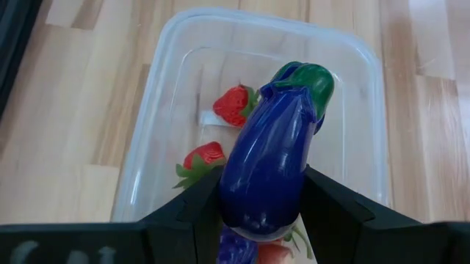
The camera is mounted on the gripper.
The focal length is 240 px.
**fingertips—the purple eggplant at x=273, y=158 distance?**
30 mm

